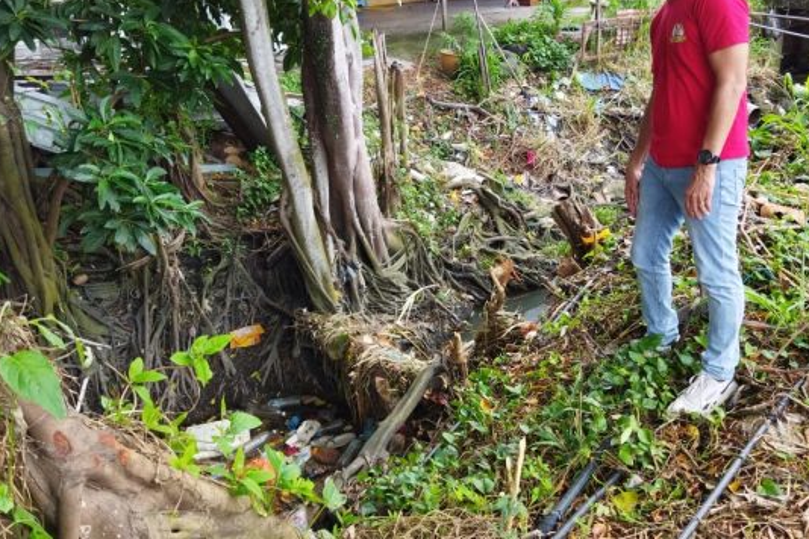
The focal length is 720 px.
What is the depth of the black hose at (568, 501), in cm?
259.0
